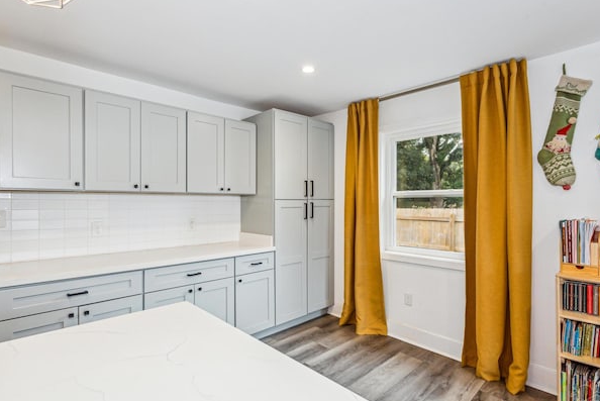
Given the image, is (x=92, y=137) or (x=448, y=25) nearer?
(x=448, y=25)

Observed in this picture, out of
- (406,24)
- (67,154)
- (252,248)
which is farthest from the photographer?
(252,248)

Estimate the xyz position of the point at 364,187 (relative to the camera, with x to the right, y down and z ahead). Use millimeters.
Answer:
(666, -135, 3268)

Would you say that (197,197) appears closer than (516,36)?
No

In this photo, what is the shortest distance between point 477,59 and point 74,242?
3369mm

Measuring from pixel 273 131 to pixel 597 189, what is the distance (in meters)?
2.56

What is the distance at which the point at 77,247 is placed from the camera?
251cm

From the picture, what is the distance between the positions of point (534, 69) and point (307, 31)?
67.3 inches

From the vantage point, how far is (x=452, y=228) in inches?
113

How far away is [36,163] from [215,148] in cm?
132

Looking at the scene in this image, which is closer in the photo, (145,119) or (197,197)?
(145,119)

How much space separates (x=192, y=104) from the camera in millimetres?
3198

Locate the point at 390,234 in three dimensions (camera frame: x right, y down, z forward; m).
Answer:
(0.96, 0.36, 3.33)

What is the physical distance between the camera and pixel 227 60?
239 centimetres

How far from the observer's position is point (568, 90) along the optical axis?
2.13 meters

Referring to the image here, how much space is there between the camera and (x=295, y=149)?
3333 mm

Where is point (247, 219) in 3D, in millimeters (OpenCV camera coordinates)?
(-564, 210, 3445)

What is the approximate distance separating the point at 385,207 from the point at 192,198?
6.51 feet

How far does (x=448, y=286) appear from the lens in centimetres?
277

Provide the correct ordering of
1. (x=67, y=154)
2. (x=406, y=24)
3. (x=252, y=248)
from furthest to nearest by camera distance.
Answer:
1. (x=252, y=248)
2. (x=67, y=154)
3. (x=406, y=24)

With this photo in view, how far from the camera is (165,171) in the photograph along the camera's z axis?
8.87 ft

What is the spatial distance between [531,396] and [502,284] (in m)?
0.77

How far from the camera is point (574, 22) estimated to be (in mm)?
1858
